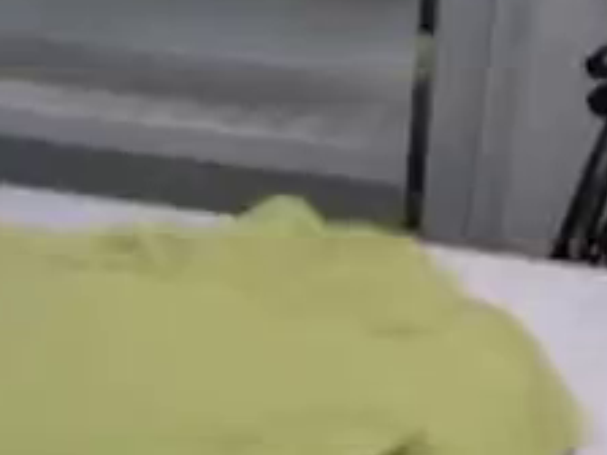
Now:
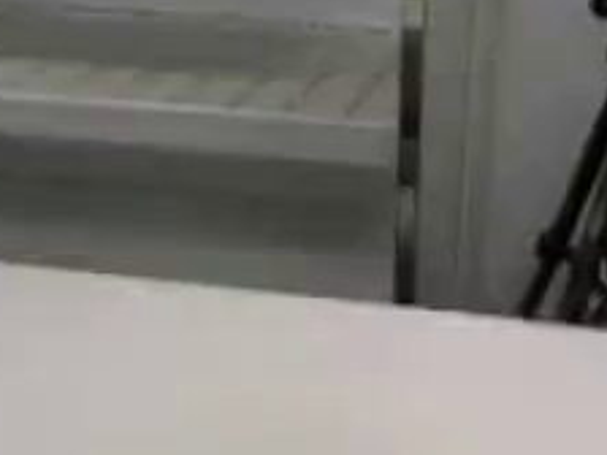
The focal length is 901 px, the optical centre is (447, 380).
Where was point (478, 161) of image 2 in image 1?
[487, 201]
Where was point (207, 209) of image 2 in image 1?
hidden
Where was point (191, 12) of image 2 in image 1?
[245, 60]
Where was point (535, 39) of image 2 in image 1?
[541, 96]
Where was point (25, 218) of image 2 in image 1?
hidden
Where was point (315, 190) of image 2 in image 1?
[342, 217]
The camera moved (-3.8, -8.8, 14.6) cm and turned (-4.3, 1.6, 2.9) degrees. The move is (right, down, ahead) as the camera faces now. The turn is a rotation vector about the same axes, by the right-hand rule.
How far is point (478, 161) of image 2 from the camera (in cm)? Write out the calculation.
Match in image 1: (487, 201)
Lens distortion: small
With the camera's turn undone = (487, 201) rotated by (4.3, -1.6, -2.9) degrees = (451, 128)
Shift in y = 128 - 161 = -33 px
Pixels from centre = 128 - 380 = -252 px
Depth = (focal length * move down - pixels from centre * move ahead) / shift = (901 * (-8.8) - (-252) * 14.6) / (-33) = (-7928.8 - (-3679.2)) / (-33) = -4249.6 / (-33) = 128.8 cm
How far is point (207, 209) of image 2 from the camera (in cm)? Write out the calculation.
Match in image 1: hidden, so can't triangulate
Depth ≈ 121.9 cm
